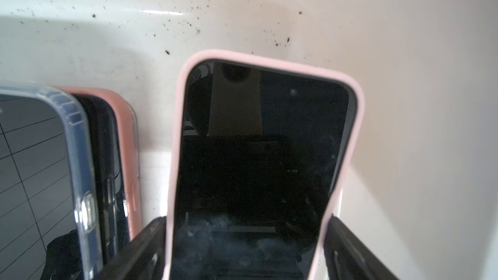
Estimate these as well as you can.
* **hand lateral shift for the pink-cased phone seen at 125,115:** left: 7 cm
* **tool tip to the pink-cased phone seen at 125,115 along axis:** 3 cm
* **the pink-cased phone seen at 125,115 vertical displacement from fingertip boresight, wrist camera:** up: 4 cm
